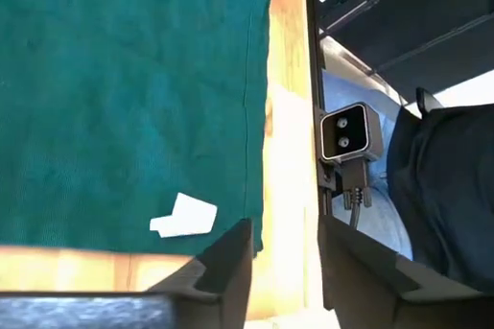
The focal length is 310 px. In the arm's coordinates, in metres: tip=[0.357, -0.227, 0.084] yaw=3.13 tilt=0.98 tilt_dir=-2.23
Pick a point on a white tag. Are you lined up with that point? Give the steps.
White tag: at (190, 221)
Where the gripper would land if lowered straight down: (169, 255)
Gap right in the picture ≈ 0.011 m
Gap up in the picture ≈ 0.021 m
Picture right, in the arm's axes = (cos(yaw), sin(yaw)) = (cos(3.13), sin(3.13)) = (-1.000, 0.012)
Picture up, in the arm's axes = (-sin(yaw), cos(yaw)) = (-0.012, -1.000)
Move = gap right × picture right + gap up × picture up = 0.011 × (-1.000, 0.012) + 0.021 × (-0.012, -1.000) = (-0.011, -0.021) m
Target = tip + move = (0.357, -0.227) + (-0.011, -0.021) = (0.346, -0.248) m
Length of the move = √((-0.011)² + (-0.021)²) = 0.024 m
Lined up (within 0.02 m)? 0.024 ≥ 0.02, so no
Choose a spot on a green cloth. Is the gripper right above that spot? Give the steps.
Green cloth: at (108, 87)
Where the gripper would land if lowered straight down: (169, 255)
Gap right in the picture ≈ -0.049 m
Gap up in the picture ≈ 0.086 m
Picture right, in the arm's axes = (cos(yaw), sin(yaw)) = (cos(3.13), sin(3.13)) = (-1.000, 0.012)
Picture up, in the arm's axes = (-sin(yaw), cos(yaw)) = (-0.012, -1.000)
Move = gap right × picture right + gap up × picture up = -0.049 × (-1.000, 0.012) + 0.086 × (-0.012, -1.000) = (0.048, -0.087) m
Target = tip + move = (0.357, -0.227) + (0.048, -0.087) = (0.405, -0.314) m
Length of the move = √(0.048² + (-0.087)²) = 0.099 m
Lined up (within 0.02 m)? 0.099 ≥ 0.02, so no
